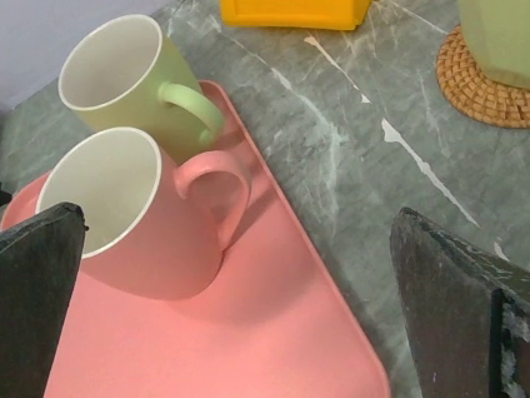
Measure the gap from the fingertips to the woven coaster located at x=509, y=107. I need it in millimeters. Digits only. 254
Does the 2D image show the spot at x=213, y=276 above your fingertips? no
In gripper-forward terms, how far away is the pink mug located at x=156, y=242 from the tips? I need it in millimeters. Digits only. 63
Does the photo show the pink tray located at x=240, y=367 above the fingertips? no
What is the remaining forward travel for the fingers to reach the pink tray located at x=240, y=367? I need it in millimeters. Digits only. 21
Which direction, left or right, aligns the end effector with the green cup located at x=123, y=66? left
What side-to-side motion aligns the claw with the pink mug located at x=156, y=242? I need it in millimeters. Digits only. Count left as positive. 48
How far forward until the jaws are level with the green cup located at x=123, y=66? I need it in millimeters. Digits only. 213
